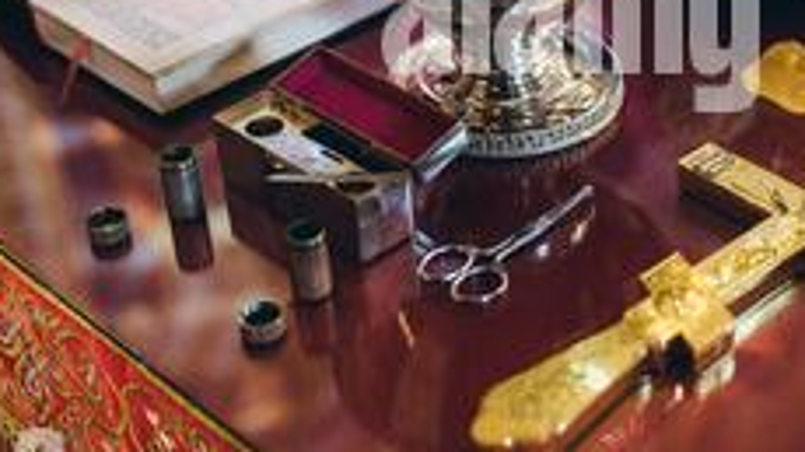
**Camera distance of the crucifix figure on cross @ (719, 292)?**
~1173 millimetres

**Measure the straight-line distance from the crucifix figure on cross @ (719, 292) to pixel (649, 394).**
~65 millimetres

**What's the depth to the small silver scissors @ (491, 261)?**
~1218 millimetres

**Any idea how far the small silver scissors @ (491, 261) is from pixel (236, 352)?**
~134 millimetres

**If you measured from the camera, would pixel (649, 394) or pixel (694, 92) be closer?**
Pixel (649, 394)

**Pixel (236, 352) is less than 750 millimetres from camera, true?**
No

**Pixel (537, 450) from pixel (694, 92), distance?**
~318 millimetres

